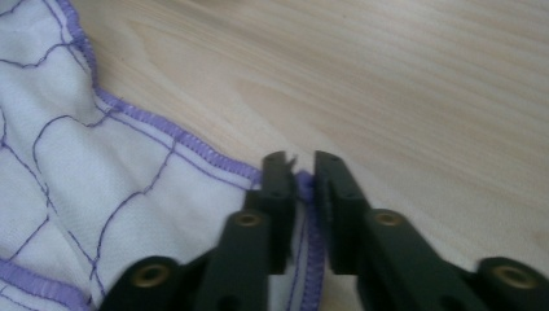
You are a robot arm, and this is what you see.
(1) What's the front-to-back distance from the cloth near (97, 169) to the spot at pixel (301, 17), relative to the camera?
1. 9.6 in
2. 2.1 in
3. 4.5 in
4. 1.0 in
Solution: 2.
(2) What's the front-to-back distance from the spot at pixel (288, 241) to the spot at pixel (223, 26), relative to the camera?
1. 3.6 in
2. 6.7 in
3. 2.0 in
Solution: 1.
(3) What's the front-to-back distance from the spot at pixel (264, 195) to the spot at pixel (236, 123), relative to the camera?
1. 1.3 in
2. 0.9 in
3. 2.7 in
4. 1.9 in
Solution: 3.
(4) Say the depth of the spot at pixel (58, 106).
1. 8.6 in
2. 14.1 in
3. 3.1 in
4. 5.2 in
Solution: 4.
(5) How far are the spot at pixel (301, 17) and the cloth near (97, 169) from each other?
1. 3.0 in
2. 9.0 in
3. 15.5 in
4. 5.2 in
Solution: 4.
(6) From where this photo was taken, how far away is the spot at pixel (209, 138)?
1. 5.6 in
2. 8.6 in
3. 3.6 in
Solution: 1.
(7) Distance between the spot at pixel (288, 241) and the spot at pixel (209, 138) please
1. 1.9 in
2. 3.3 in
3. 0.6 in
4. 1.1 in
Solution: 2.
